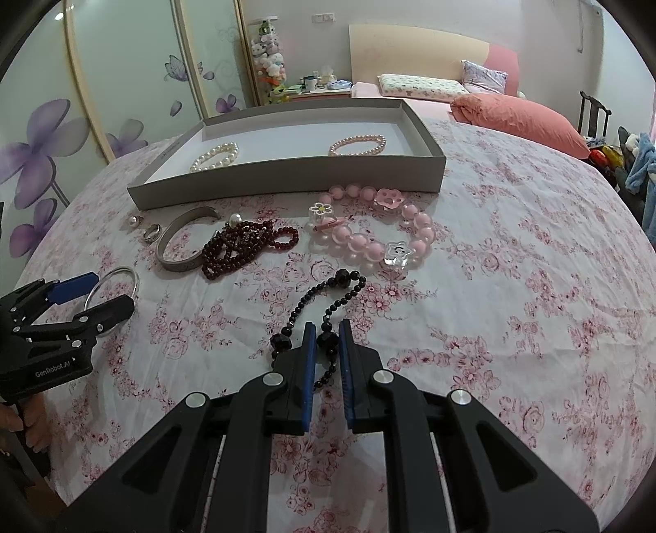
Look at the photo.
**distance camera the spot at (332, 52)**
153.3 cm

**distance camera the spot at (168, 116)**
98.7 cm

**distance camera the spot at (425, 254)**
15.7 cm

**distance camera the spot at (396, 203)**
17.9 cm

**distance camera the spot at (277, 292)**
14.8 cm

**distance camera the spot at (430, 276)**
14.6 cm

